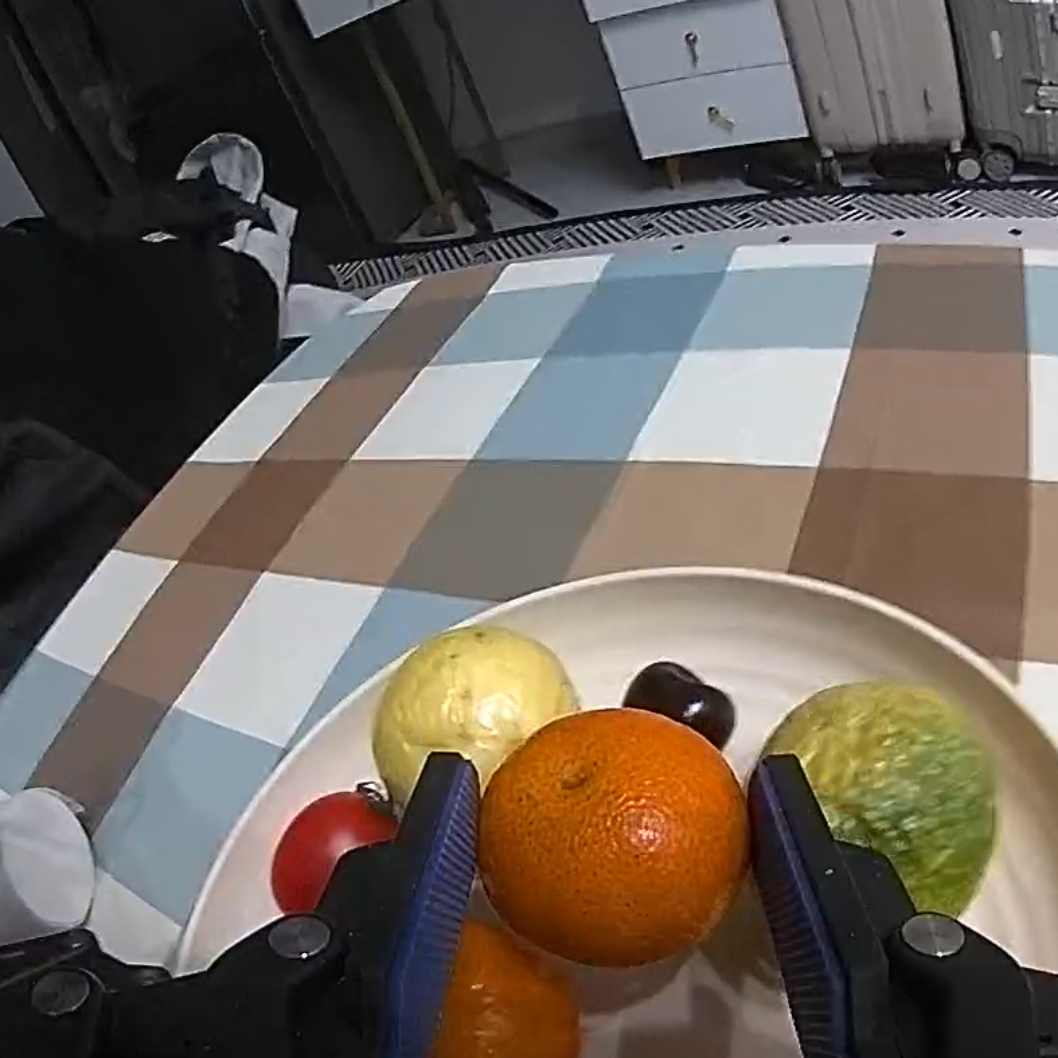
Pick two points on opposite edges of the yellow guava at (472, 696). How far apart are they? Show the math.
Real size ≈ 4.6 cm
Edge pixels: (377, 774), (539, 642)
Apparent size = √((539 - 377)² + (774 - 642)²) = 209 px
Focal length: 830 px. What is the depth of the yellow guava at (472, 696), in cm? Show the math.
Distance from the camera = focal length · real size / apparent size = 830 · 4.6 / 209 = 18.3 cm
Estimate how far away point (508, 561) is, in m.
0.276
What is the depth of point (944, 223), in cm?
134.1
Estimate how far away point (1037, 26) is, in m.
1.151
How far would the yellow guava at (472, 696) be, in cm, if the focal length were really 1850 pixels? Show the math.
Distance from the camera = focal length · real size / apparent size = 1850 · 4.6 / 209 = 40.7 cm
